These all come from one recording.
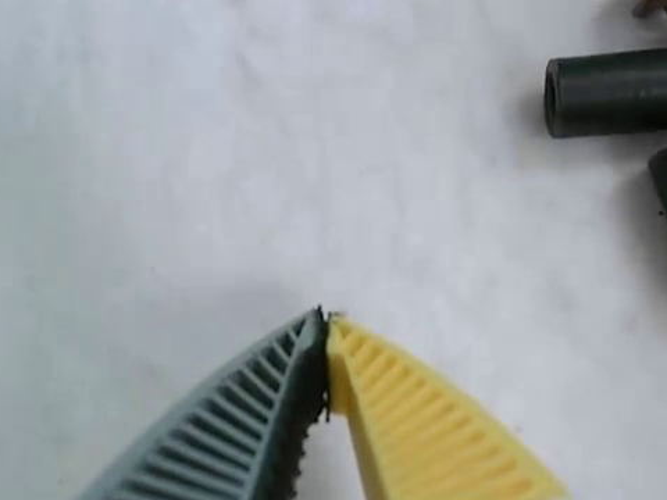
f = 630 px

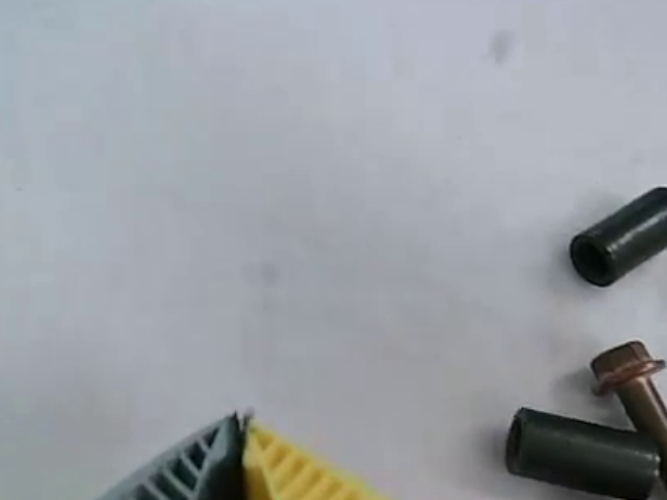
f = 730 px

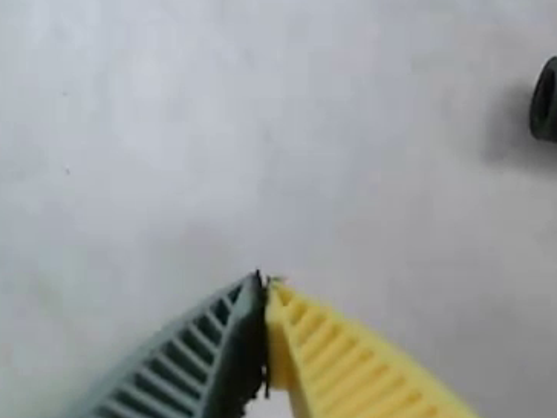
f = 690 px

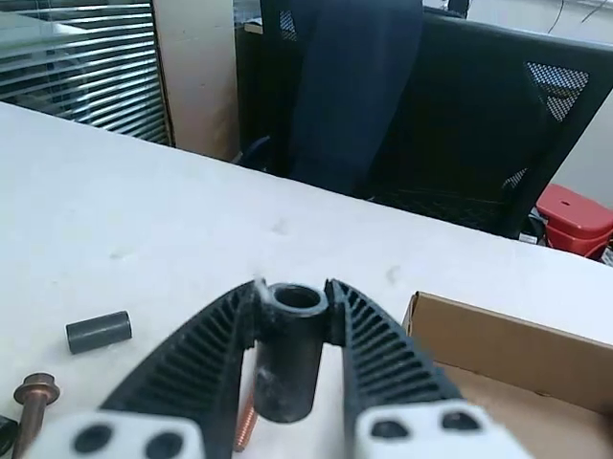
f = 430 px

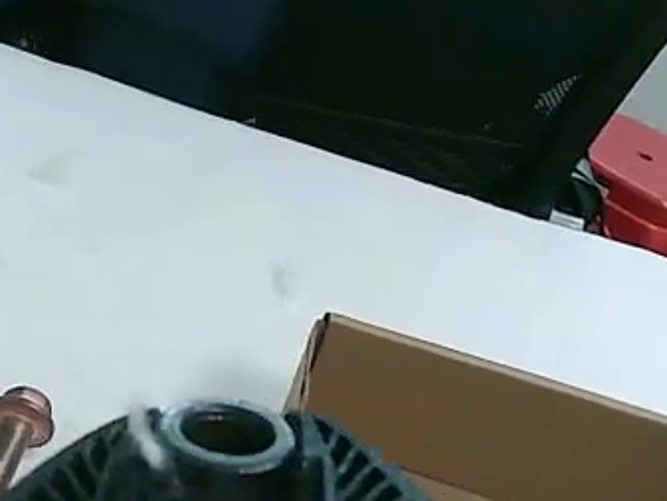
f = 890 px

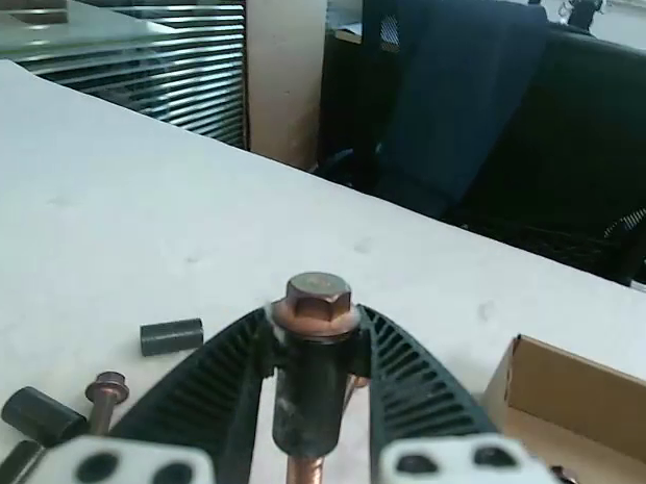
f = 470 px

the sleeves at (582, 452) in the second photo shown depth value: 19.0cm
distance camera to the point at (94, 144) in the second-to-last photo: 41.3cm
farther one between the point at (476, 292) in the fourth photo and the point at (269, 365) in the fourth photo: the point at (476, 292) in the fourth photo
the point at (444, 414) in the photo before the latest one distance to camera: 28.3cm
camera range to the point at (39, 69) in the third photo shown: 15.5cm
